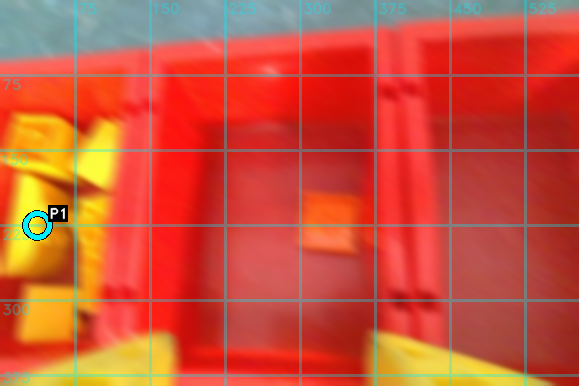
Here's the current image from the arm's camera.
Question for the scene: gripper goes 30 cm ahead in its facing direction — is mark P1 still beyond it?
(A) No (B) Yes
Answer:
A
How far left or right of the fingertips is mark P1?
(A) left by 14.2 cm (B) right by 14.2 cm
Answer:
A
